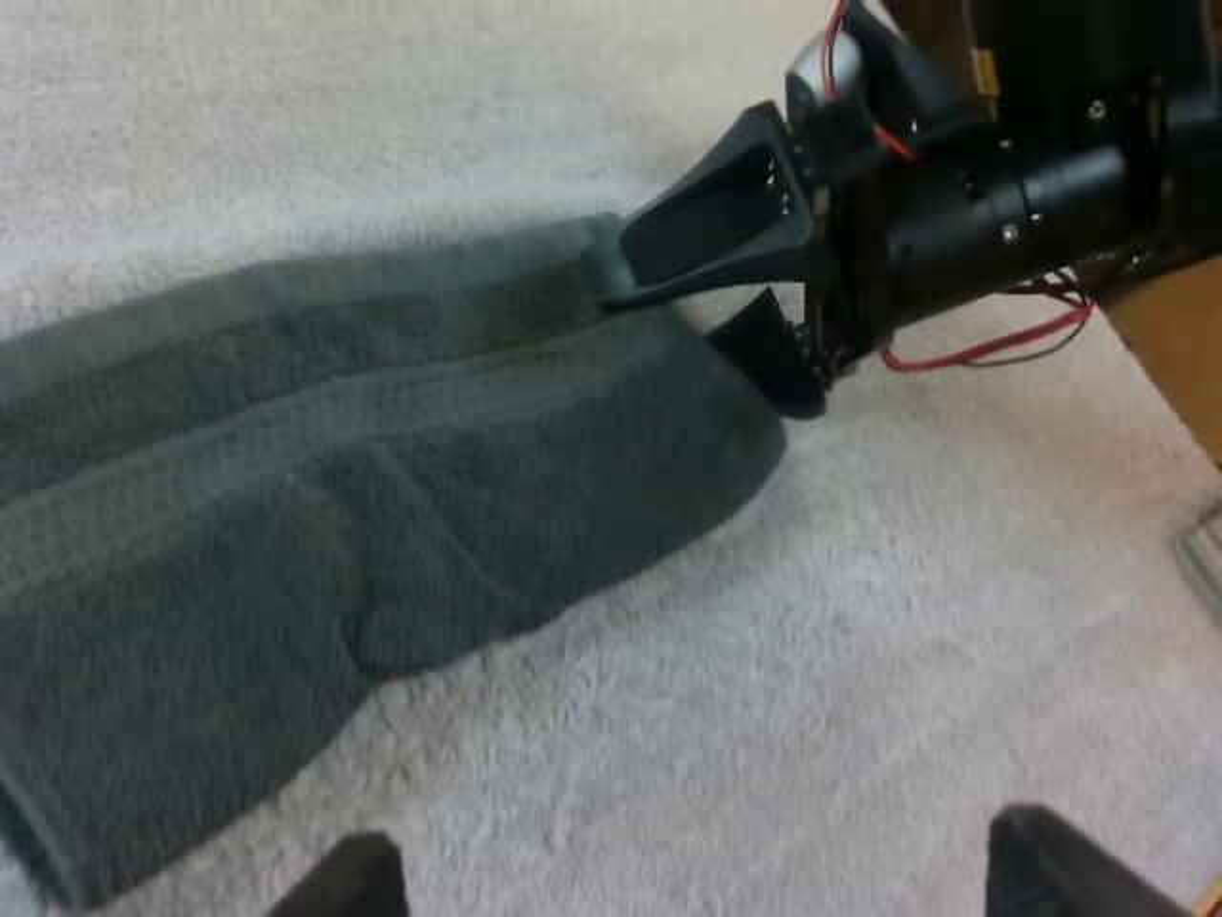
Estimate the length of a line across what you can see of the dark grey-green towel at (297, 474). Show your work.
Real size ≈ 12.0 cm
Opposite edges: (184, 290), (419, 672)
Apparent size = √((419 − 184)² + (672 − 290)²) = 448 px
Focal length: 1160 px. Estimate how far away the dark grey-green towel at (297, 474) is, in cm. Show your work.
Distance from the camera = focal length × real size ÷ apparent size = 1160 × 12.0 ÷ 448 = 31.1 cm
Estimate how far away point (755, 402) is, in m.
0.402
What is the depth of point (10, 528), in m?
0.260
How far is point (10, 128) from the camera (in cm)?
31.8
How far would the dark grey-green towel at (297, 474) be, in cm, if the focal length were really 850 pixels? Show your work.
Distance from the camera = focal length × real size ÷ apparent size = 850 × 12.0 ÷ 448 = 22.8 cm
